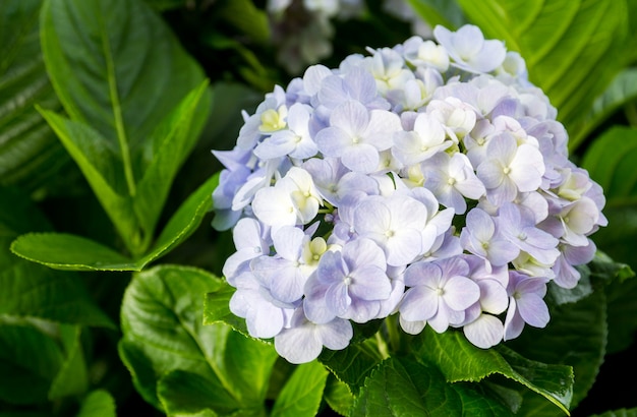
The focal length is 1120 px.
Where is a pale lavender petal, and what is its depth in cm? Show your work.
Position in the image: (299, 344)
Edges: (275, 348), (319, 340)
Span in pixels = √((319 - 275)² + (348 - 340)²) = 45 px
True span ≈ 2.0 cm
Distance = focal length × true span / span in pixels = 1120 × 2.0 / 45 = 49.8 cm
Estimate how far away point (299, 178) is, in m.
0.503
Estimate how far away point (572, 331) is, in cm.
63.0
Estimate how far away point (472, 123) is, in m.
0.514
